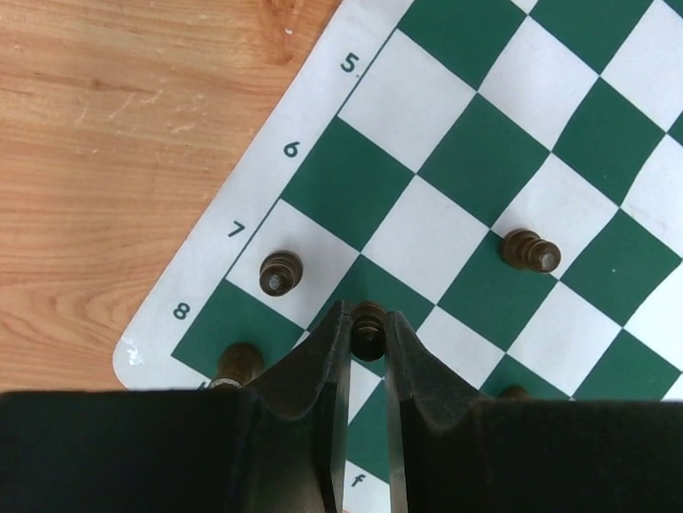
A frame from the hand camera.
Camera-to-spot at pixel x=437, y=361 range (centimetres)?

Seen from the camera, the spot at pixel x=437, y=361 lies at a depth of 9.7 cm.

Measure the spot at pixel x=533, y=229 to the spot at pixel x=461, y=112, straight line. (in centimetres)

The segment joining the spot at pixel x=533, y=229 and the spot at pixel x=461, y=112 has a length of 5.4 cm.

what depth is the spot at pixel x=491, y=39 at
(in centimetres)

The depth of the spot at pixel x=491, y=39 is 16.9 cm.

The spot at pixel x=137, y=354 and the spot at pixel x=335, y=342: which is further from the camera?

Of the spot at pixel x=137, y=354 and the spot at pixel x=335, y=342, the one with the larger depth is the spot at pixel x=137, y=354.

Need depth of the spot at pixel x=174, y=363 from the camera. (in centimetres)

The depth of the spot at pixel x=174, y=363 is 18.2 cm.

